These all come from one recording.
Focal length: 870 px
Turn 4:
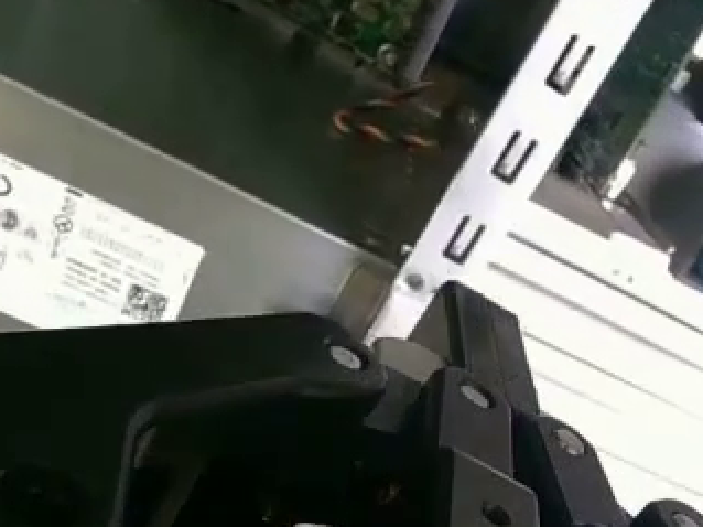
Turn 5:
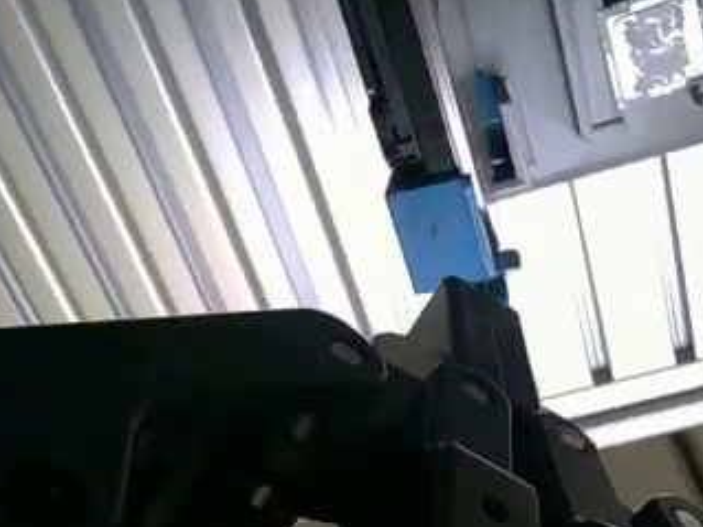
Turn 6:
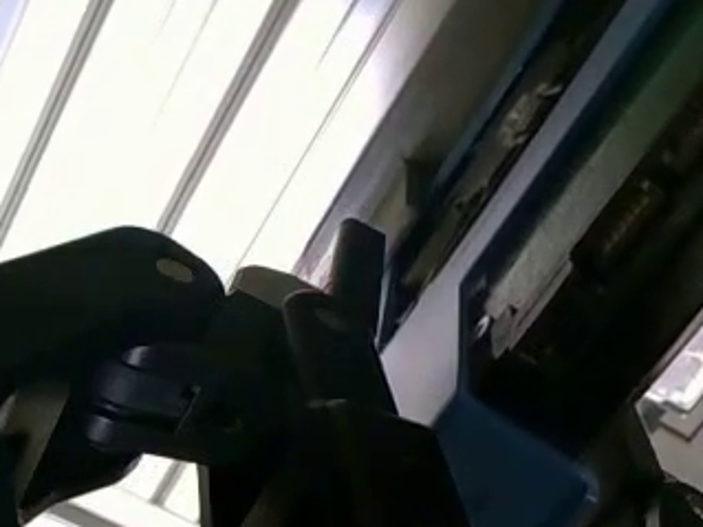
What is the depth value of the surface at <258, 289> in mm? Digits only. 127
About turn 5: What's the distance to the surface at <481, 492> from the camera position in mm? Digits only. 90
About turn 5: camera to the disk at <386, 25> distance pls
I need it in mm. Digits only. 193
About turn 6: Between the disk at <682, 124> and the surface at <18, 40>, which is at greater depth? surface at <18, 40>
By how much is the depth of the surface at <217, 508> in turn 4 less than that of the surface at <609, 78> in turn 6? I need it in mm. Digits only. 21
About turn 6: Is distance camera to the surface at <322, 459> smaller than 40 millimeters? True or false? false
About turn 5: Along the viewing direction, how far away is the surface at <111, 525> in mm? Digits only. 71
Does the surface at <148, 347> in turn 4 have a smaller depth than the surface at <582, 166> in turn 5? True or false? true
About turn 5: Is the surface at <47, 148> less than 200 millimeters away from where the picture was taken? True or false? false
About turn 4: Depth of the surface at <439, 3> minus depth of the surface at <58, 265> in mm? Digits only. -32
